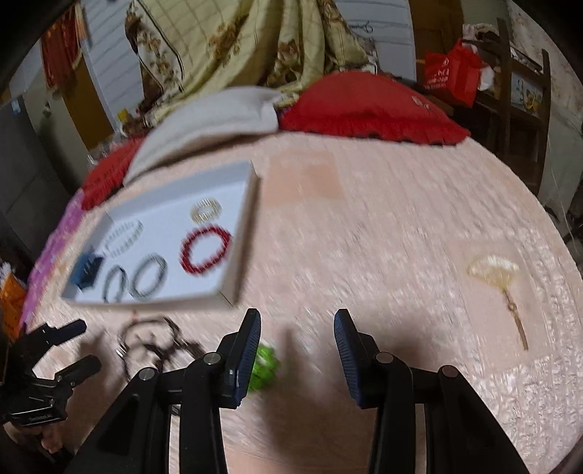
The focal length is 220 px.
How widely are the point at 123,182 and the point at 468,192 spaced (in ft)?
2.408

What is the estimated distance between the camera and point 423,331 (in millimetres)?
142

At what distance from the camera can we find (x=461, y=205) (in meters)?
0.210

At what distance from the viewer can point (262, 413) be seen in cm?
12.9

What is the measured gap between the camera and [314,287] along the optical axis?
0.607ft

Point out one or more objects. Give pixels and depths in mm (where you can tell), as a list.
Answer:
- grey pillow (215, 120): 370 mm
- wooden chair (517, 84)
- cream fan-shaped pendant (499, 281)

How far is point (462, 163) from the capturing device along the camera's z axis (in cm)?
26.4

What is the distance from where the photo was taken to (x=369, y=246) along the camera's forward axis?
7.85 inches

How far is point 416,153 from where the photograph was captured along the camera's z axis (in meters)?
0.293

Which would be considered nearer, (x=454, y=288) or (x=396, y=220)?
(x=454, y=288)

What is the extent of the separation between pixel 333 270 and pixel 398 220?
3.62 inches

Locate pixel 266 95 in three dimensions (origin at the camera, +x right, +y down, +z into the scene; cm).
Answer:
(-7.2, -43.5, 48.0)

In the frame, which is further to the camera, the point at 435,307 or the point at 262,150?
the point at 262,150

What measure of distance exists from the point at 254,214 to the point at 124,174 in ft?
1.594

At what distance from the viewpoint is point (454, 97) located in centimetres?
54.7

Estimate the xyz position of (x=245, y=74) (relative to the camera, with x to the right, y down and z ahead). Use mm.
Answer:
(-185, -705, 633)

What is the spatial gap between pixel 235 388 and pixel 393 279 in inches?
5.97

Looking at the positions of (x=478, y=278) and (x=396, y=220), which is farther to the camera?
(x=396, y=220)
